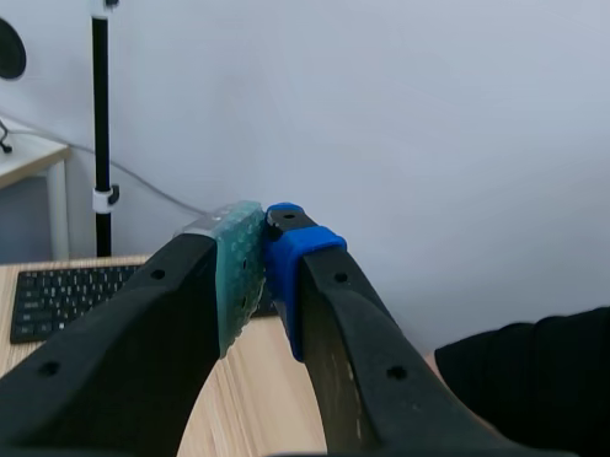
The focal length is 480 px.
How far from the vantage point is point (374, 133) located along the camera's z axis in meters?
0.70

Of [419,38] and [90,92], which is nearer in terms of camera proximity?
[419,38]

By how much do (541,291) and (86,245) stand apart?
2.893ft

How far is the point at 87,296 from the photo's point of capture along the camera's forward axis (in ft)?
2.05

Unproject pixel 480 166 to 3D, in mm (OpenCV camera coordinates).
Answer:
(243, -86, 660)

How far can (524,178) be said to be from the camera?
0.65 meters

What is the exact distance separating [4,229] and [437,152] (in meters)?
0.91

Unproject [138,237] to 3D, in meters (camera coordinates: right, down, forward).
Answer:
(-0.336, 0.018, 0.976)

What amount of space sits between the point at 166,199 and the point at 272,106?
29.8 cm

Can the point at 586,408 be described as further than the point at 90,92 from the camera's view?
No

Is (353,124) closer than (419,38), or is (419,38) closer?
(419,38)

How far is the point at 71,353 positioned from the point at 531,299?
2.473ft

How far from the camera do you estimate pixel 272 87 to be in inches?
28.61

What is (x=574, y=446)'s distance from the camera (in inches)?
18.95

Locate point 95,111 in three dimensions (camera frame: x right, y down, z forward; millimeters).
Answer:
(-289, -162, 657)

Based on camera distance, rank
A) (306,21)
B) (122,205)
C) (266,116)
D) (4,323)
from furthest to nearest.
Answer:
(122,205), (266,116), (306,21), (4,323)

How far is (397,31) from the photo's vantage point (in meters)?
0.63

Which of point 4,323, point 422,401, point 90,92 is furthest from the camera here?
point 90,92

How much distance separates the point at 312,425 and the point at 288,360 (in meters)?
0.09

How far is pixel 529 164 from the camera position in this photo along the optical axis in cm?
63.5

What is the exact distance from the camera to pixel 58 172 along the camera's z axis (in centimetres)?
92.7

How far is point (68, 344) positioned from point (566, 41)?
25.57 inches

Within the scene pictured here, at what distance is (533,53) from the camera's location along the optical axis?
579mm
